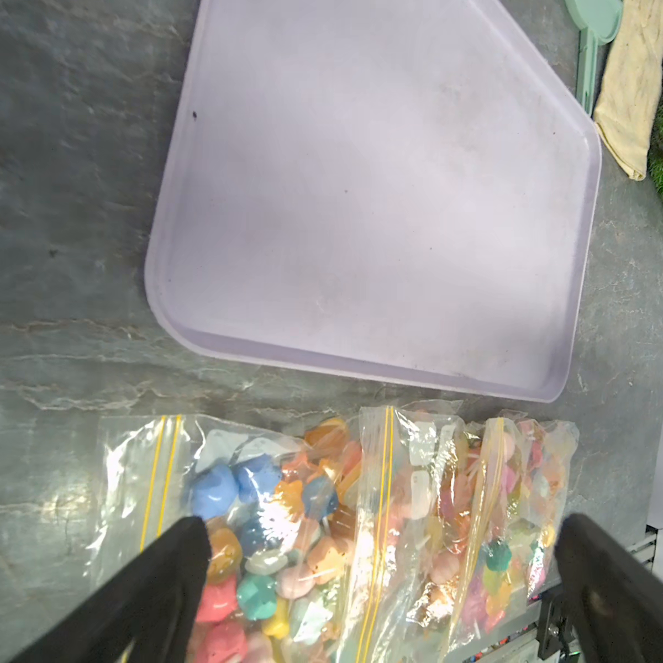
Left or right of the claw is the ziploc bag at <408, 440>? The lateral correction needed for the ziploc bag at <408, 440> is to the right.
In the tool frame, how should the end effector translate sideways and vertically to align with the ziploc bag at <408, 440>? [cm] The alignment correction needed for the ziploc bag at <408, 440> in the end effector's frame is 2.3 centimeters right and 7.9 centimeters down.
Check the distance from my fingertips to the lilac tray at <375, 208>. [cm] The distance from the fingertips to the lilac tray at <375, 208> is 18.1 centimeters.
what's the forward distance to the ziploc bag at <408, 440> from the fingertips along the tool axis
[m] The ziploc bag at <408, 440> lies ahead of the gripper tips, along the gripper axis, by 0.119 meters.
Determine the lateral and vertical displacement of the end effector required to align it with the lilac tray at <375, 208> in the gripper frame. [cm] In the gripper frame, pointing the fingers straight at the lilac tray at <375, 208> calls for a shift of 0.2 centimeters right and 4.5 centimeters up.
